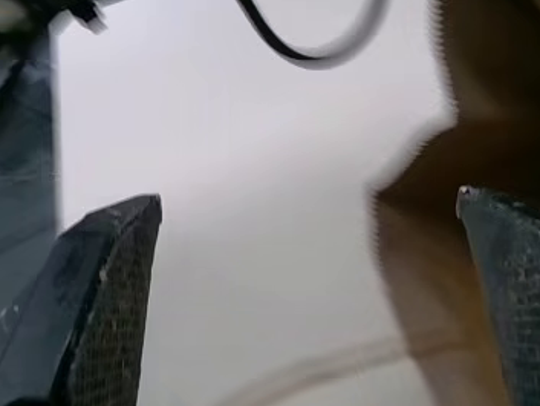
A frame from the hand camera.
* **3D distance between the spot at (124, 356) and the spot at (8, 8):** 0.172 metres.
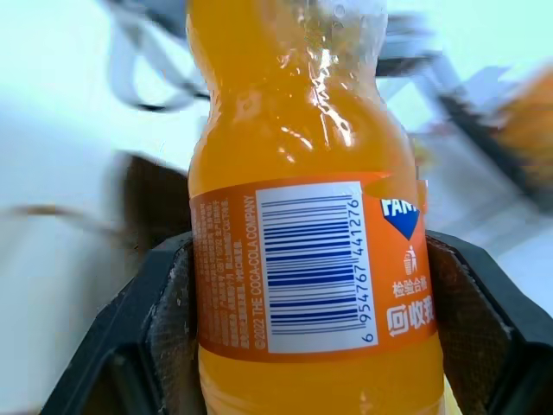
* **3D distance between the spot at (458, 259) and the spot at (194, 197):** 0.061 metres.
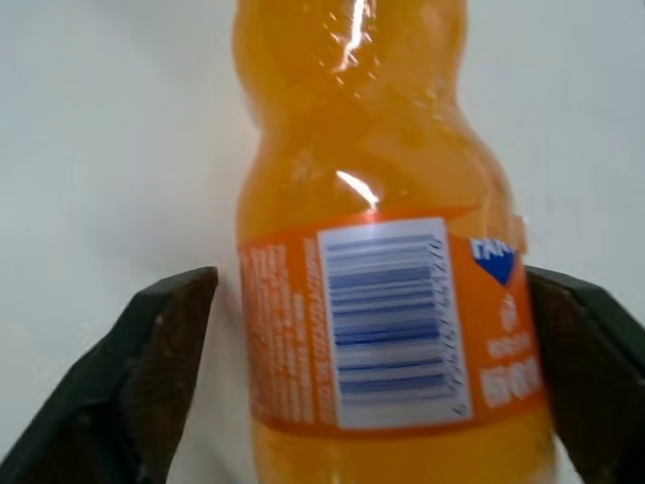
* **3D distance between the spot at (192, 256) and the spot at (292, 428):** 0.053 metres.
